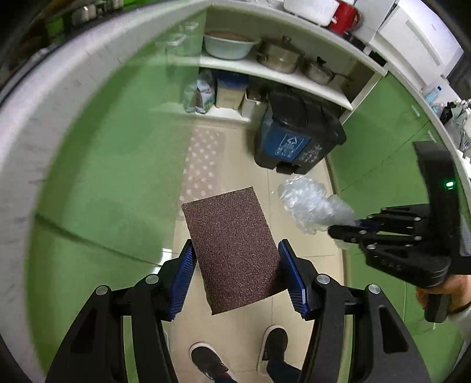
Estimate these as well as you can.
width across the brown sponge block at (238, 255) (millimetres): 46
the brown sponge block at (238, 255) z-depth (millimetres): 101
